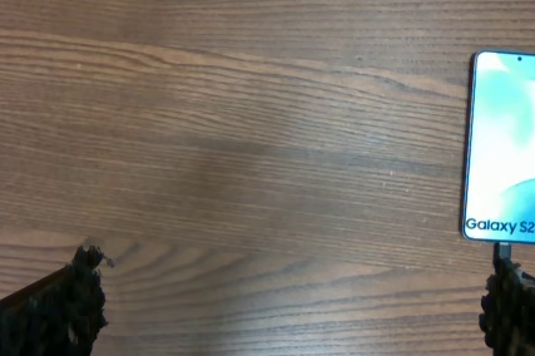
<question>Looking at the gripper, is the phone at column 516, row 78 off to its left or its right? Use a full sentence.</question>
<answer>Horizontally, the phone at column 516, row 78 is offset from the gripper to the right.</answer>
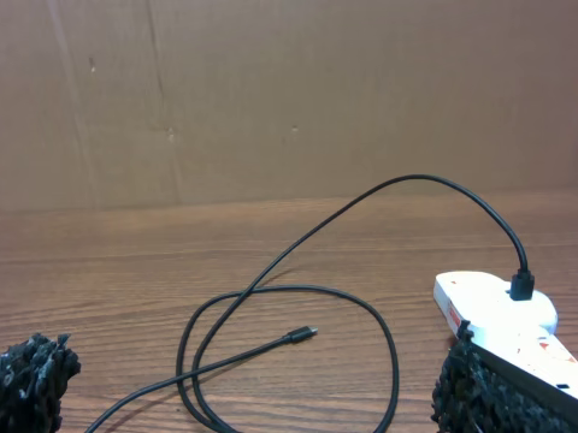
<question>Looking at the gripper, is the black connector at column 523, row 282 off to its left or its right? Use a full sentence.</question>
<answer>Horizontally, the black connector at column 523, row 282 is offset from the gripper to the right.</answer>
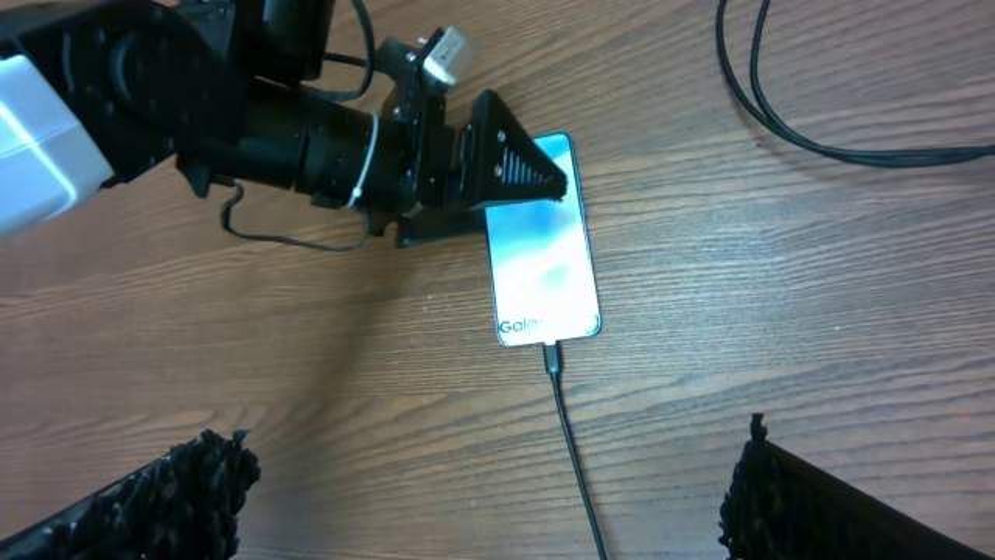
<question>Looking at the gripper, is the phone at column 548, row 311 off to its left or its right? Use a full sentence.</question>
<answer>Horizontally, the phone at column 548, row 311 is offset from the gripper to the right.</answer>
